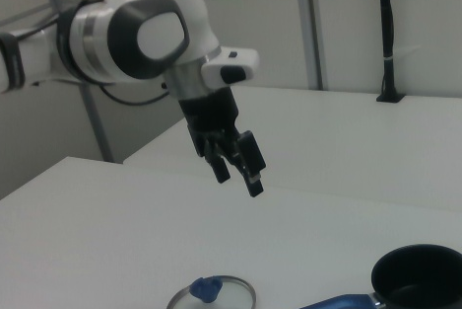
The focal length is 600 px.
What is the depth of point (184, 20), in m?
0.749
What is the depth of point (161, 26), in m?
0.704
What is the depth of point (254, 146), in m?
0.838
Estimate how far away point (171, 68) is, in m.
0.783
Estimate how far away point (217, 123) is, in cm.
83.2
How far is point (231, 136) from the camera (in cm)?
84.3
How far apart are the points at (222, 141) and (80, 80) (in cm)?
20.5
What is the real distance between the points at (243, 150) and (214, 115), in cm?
6.3
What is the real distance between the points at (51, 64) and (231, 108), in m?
0.235
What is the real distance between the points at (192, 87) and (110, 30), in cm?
14.3
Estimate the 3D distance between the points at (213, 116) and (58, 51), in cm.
20.8
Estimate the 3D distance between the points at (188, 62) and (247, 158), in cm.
15.0
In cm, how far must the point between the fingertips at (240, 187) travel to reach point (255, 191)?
5.7
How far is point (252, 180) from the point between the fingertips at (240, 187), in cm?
6.4
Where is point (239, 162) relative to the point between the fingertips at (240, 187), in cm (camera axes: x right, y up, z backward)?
0.6, 3.2, 6.8
